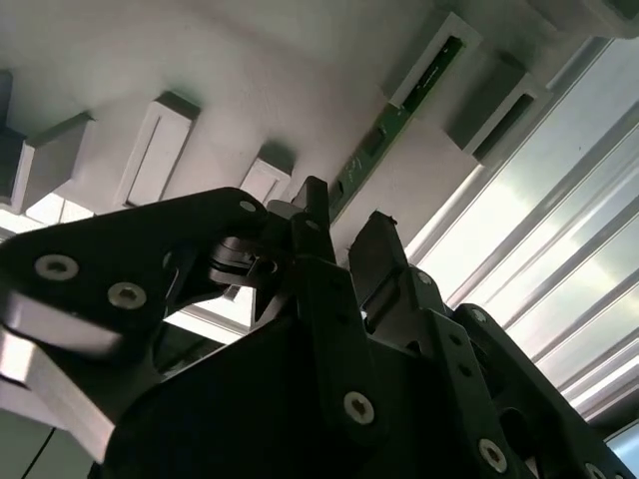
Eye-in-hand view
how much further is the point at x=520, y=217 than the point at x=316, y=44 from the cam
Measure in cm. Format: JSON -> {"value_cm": 5.0}
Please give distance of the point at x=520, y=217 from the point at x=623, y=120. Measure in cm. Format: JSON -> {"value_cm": 6.1}
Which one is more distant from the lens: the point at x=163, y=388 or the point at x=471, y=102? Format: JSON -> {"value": "point at x=471, y=102"}
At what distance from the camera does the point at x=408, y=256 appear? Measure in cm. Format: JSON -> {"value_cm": 22.1}
